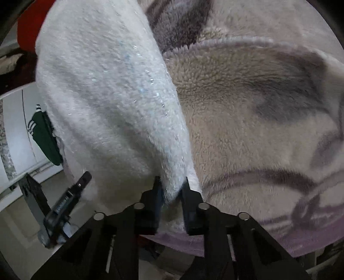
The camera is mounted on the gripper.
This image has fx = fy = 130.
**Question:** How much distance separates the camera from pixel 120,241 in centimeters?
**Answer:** ~4.7 cm

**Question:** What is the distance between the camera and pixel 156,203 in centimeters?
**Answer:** ~7.6 cm

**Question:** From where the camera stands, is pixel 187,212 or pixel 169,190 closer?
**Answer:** pixel 187,212

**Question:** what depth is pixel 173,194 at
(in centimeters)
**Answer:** ~9.5 cm

